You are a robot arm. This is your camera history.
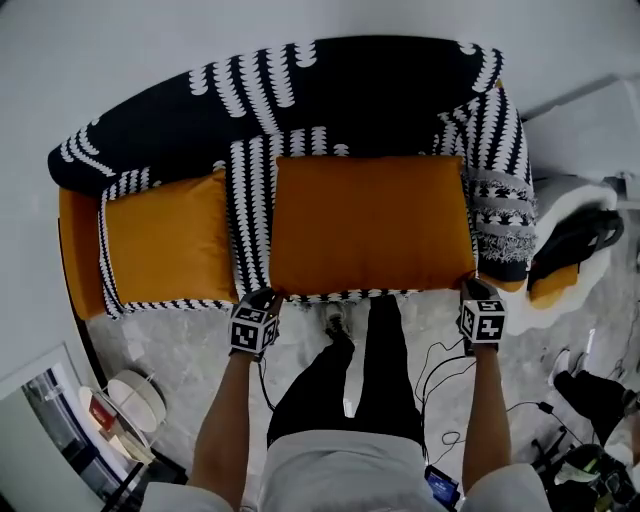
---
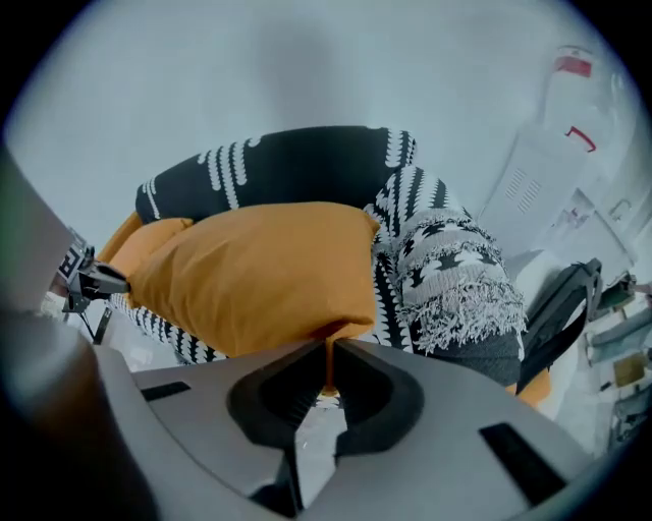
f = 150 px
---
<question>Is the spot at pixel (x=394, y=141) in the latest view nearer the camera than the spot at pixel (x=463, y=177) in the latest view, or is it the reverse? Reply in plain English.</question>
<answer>Should be the spot at pixel (x=394, y=141) in the latest view.</answer>
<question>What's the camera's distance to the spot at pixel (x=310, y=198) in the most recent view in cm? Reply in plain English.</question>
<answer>Its depth is about 48.9 cm.</answer>
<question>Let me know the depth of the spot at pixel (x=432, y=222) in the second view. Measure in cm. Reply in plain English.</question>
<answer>Maybe 23.4 cm.</answer>
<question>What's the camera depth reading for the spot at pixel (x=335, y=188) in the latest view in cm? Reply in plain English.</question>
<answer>That's 46.1 cm.</answer>
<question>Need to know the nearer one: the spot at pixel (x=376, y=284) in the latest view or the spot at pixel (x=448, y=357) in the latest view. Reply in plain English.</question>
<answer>The spot at pixel (x=448, y=357) in the latest view is the nearer one.</answer>
